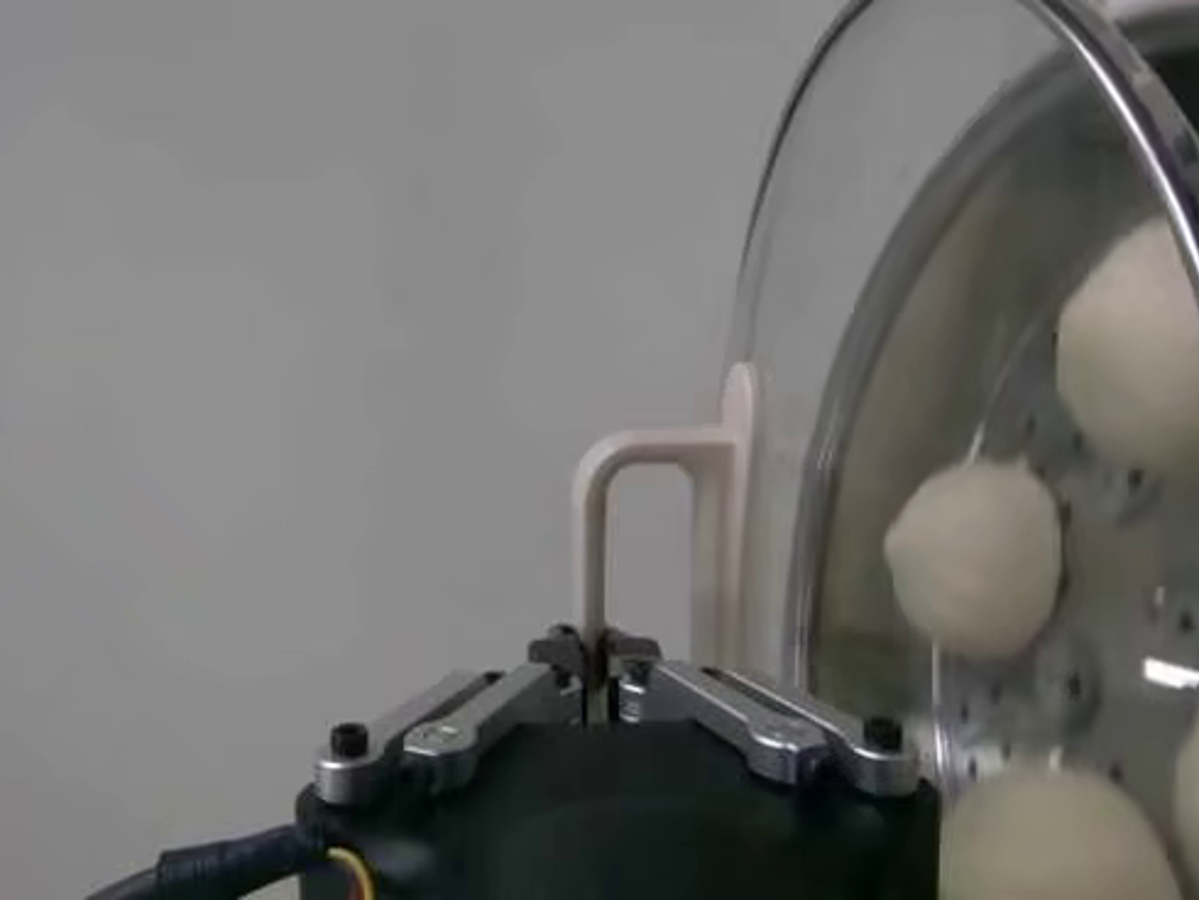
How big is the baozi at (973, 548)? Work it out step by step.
Actual size ≈ 7.6 cm
Opposite edges: (973, 463), (973, 659)
Size in pixels = 659 - 463 = 196 px
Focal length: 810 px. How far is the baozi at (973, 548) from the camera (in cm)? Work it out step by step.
Distance from the camera = focal length * actual size / size in pixels = 810 * 7.6 / 196 = 31.4 cm
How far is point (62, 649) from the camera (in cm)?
56.6
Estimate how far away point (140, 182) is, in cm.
51.7
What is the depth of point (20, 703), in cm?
57.1
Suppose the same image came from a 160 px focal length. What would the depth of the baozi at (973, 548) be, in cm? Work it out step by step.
Distance from the camera = focal length * actual size / size in pixels = 160 * 7.6 / 196 = 6.2 cm
